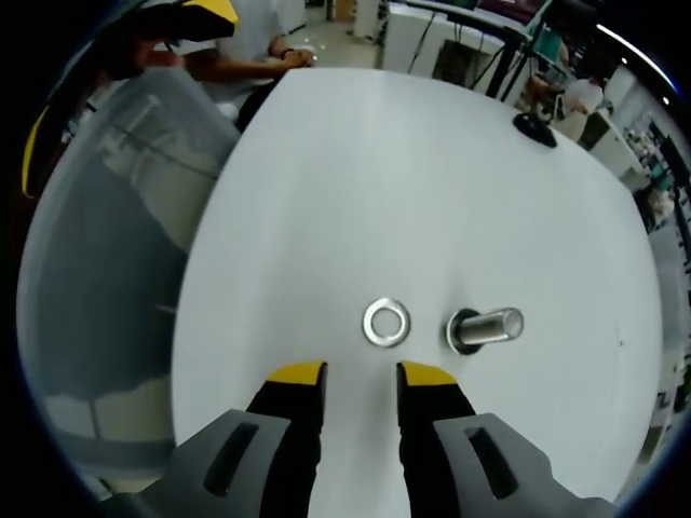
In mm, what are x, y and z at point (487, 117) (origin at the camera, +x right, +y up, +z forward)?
(219, 238, 267)

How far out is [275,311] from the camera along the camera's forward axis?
0.16 meters

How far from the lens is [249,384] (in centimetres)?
13.9

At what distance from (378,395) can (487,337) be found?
83 mm

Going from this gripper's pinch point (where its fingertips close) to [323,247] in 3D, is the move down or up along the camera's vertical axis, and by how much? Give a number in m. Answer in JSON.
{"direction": "up", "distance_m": 0.074}

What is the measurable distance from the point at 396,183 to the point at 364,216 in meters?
0.05

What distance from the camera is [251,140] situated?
224mm

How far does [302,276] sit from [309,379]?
92mm

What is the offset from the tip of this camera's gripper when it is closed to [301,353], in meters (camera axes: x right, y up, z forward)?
(-0.040, -0.002, 0.024)

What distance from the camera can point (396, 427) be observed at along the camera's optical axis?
0.13 metres

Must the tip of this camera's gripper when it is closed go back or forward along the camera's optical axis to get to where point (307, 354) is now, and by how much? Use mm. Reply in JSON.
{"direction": "forward", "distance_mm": 24}

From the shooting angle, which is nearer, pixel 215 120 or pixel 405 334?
pixel 405 334

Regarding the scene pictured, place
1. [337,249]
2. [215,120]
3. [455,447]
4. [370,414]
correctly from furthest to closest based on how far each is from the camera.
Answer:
1. [215,120]
2. [337,249]
3. [370,414]
4. [455,447]

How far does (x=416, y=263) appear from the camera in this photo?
175 mm

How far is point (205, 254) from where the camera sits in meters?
0.17

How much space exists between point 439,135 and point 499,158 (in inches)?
3.38

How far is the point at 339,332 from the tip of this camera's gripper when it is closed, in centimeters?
3.5

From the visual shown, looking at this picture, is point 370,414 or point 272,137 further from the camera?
point 272,137

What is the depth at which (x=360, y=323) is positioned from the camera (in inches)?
6.24

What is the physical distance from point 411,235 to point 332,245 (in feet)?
0.21

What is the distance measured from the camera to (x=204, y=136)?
0.21 metres

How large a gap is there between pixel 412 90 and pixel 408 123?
0.11m

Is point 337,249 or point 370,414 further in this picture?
point 337,249

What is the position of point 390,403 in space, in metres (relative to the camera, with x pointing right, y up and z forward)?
(0.027, -0.098, 0.138)

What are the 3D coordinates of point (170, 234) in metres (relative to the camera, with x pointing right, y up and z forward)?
(-0.203, 0.032, 0.194)

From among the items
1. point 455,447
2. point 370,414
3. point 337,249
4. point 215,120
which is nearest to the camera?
point 455,447

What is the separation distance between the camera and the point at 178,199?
208 millimetres
